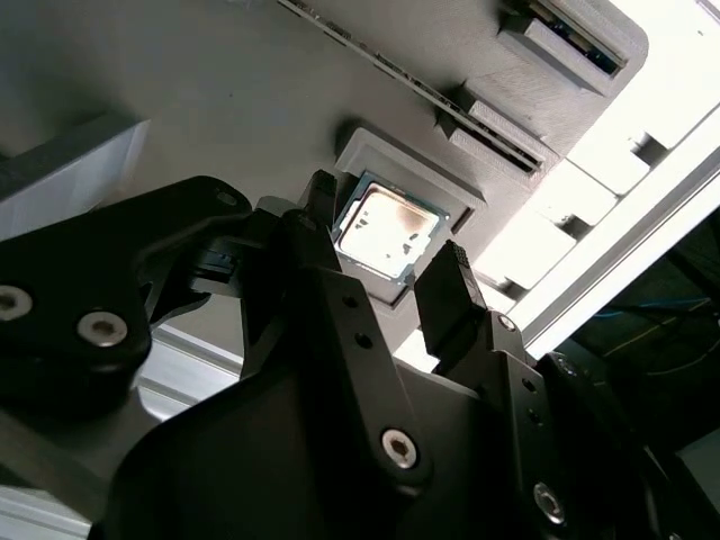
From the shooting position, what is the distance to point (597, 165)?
0.18 meters

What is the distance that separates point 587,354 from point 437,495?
1.41 meters

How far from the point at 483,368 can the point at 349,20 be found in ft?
0.39

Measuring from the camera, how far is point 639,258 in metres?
0.20

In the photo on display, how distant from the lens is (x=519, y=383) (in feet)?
0.31

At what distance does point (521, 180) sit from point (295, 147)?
0.08 metres

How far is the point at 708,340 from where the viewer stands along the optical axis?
50.47 inches

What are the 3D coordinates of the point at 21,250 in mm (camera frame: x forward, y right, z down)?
(68, -52, -3)

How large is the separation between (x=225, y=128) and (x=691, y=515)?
0.566ft

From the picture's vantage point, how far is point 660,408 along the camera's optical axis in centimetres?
143.2

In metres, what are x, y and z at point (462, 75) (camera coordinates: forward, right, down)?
(0.155, 0.037, -0.067)

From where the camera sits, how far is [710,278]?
1.15 meters

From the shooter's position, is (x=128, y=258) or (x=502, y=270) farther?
(x=502, y=270)

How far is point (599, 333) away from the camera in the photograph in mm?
1264

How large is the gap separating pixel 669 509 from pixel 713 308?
1.44m

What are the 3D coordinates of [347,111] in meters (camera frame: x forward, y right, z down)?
(0.163, -0.004, -0.057)

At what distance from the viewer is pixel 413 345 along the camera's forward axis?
0.760 ft

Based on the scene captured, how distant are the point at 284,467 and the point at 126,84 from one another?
0.506 ft

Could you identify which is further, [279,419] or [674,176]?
[674,176]

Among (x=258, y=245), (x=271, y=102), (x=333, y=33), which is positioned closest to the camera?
(x=258, y=245)

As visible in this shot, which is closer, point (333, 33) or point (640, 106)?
point (333, 33)

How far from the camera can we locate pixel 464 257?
0.15 meters

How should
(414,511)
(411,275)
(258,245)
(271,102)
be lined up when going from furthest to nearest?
(411,275) > (271,102) > (258,245) > (414,511)
